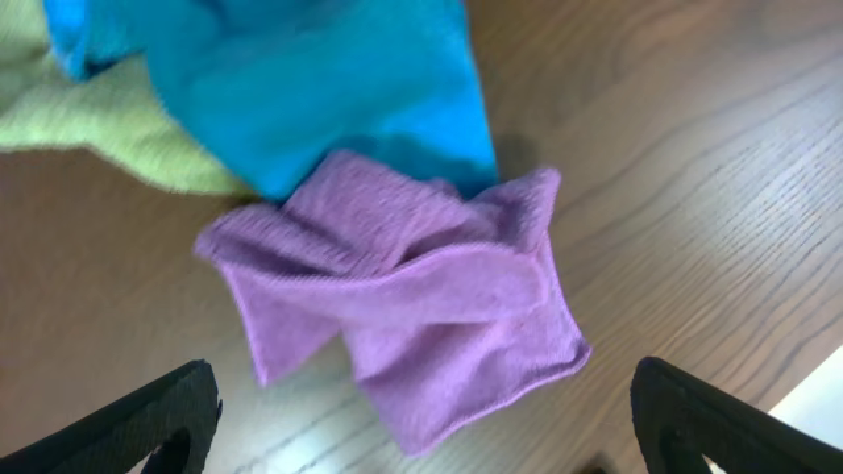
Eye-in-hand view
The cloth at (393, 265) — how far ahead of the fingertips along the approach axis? 3.7in or so.
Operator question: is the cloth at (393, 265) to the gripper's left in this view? Yes.
